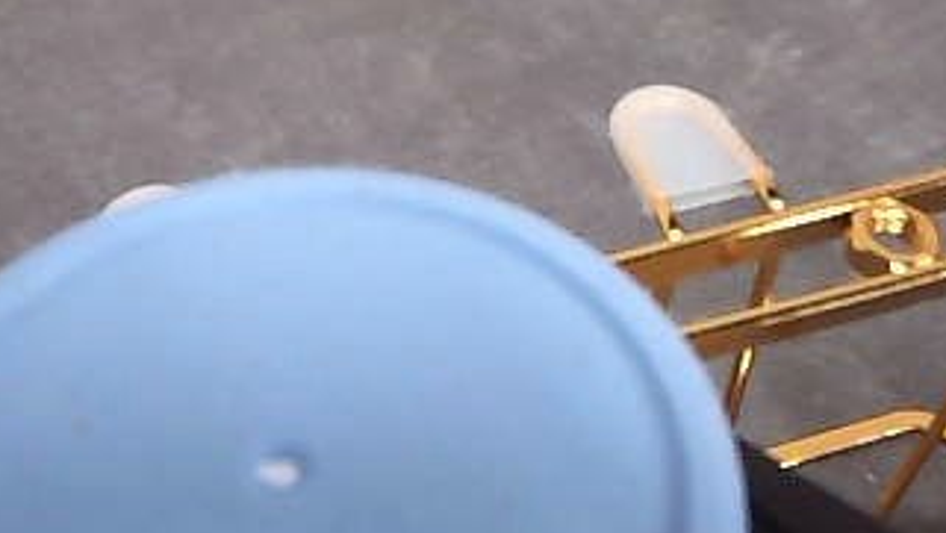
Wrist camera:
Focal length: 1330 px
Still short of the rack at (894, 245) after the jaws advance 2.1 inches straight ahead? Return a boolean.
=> False
